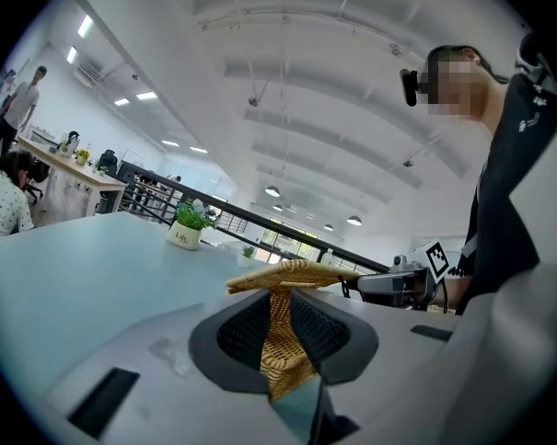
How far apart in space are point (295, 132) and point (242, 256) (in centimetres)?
382.0

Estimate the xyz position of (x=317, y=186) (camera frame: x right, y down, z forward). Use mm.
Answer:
(1499, -1414, 5207)

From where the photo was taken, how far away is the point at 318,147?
3.592 m

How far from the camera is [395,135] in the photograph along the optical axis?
208.8 centimetres

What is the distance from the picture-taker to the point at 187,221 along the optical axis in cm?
45.0

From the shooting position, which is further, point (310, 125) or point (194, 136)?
point (310, 125)

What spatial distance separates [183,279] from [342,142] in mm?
3977

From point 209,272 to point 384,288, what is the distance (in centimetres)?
42.0

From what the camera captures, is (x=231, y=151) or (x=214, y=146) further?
(x=231, y=151)

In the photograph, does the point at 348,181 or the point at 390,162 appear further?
the point at 348,181

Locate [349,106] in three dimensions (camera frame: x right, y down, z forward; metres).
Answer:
(1.377, -2.272, 2.063)

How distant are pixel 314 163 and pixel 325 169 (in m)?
0.420

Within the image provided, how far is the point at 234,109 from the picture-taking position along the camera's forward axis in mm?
2991

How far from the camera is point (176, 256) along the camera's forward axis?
1.199ft

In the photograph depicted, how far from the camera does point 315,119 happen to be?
2775 millimetres

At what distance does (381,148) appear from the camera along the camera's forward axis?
261.5cm

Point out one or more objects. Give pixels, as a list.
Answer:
- wicker lid (291, 276)

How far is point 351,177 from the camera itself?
407.7cm
